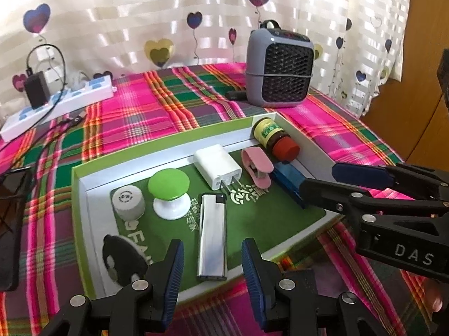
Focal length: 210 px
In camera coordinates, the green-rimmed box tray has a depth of 185mm.
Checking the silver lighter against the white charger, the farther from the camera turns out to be the white charger.
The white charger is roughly 34mm across.
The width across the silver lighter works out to 20mm.
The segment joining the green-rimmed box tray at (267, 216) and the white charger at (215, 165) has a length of 67mm.
